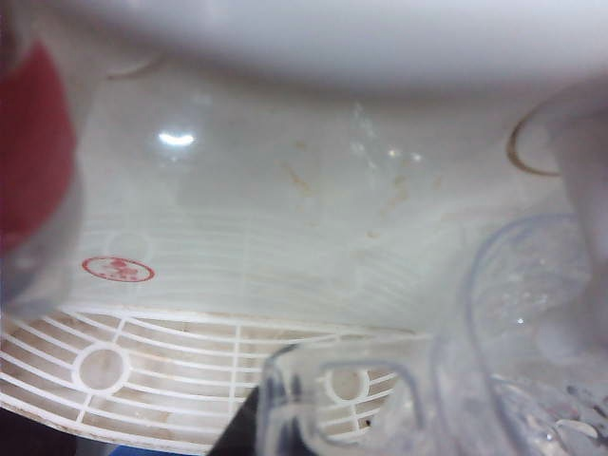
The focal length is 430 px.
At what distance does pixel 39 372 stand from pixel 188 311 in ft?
0.221

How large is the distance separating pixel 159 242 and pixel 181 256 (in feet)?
0.039

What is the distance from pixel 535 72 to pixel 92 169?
0.101 metres

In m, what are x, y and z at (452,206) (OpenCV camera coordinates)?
(0.039, -0.006, 0.120)

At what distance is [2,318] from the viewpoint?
0.192 metres

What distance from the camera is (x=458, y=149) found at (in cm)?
9.9

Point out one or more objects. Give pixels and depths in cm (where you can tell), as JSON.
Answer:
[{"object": "white slotted tray", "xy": [143, 361], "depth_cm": 20.5}, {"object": "clear rippled wall", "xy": [532, 332]}]

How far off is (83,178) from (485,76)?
0.320 ft

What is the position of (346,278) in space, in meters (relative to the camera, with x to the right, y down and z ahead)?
(0.013, 0.019, 0.169)

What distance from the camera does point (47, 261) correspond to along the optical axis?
16.1 cm

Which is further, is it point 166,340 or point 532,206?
point 166,340

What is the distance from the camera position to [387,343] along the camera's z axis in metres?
0.228

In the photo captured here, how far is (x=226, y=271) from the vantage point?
16.6cm

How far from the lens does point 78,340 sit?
0.657 ft

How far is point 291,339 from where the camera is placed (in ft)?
0.732

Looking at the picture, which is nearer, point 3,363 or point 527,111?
point 527,111

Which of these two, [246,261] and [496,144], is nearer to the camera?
[496,144]

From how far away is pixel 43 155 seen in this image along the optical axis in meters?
0.103
